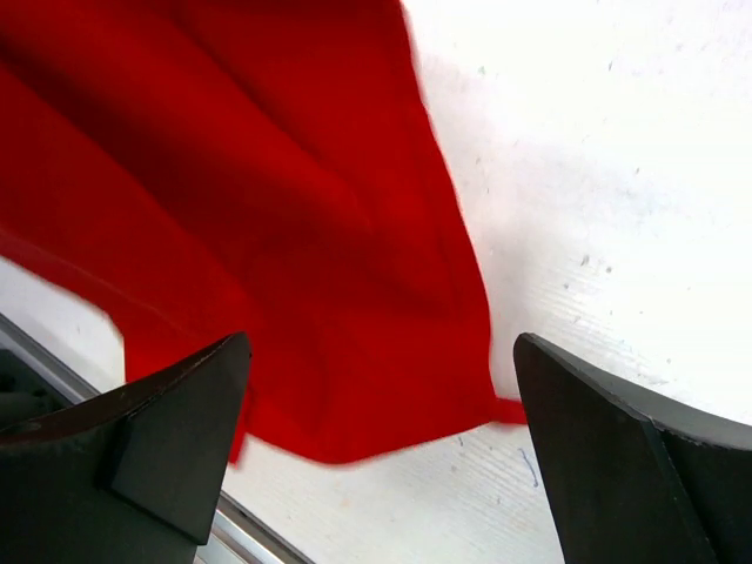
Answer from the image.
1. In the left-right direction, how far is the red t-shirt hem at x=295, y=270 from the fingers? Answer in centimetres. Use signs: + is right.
-6.1
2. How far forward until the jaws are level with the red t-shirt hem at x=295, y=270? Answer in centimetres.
13.2
